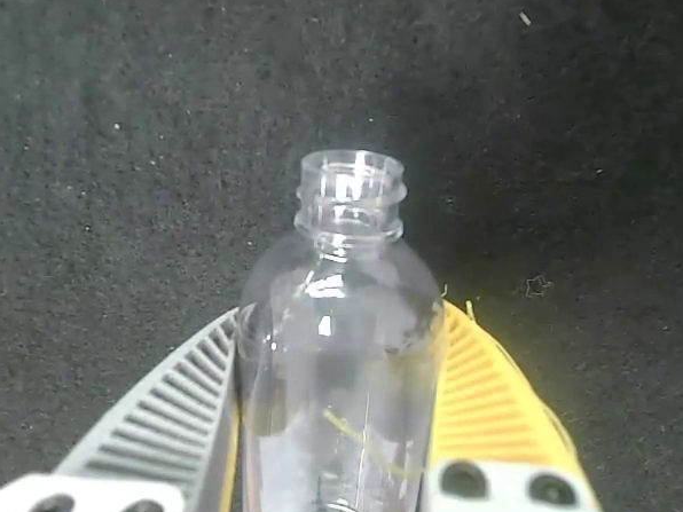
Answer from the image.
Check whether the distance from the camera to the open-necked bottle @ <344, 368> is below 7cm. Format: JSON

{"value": false}

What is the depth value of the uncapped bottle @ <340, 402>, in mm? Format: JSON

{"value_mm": 101}

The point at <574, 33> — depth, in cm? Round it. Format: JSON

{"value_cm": 11}

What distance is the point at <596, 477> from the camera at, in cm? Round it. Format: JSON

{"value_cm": 17}

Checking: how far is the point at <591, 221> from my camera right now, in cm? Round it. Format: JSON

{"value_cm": 13}

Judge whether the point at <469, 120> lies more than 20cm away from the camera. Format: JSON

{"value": false}

